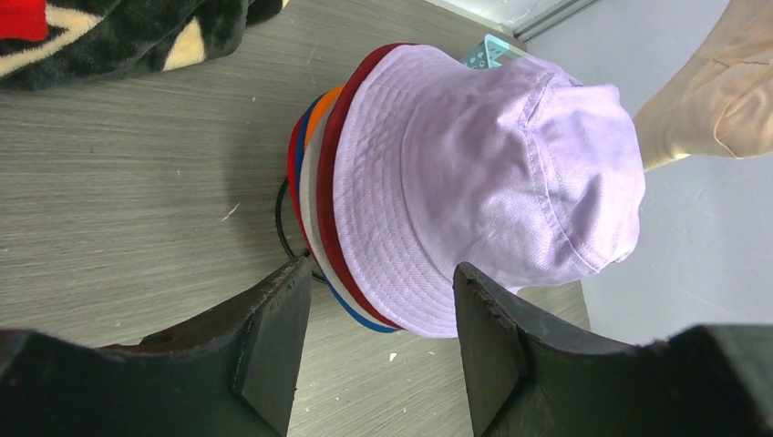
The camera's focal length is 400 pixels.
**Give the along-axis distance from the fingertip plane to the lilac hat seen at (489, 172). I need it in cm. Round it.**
7 centimetres

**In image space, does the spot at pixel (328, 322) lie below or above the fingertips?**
below

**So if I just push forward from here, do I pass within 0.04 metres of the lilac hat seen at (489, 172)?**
no

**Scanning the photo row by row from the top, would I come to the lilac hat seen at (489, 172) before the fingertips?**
yes

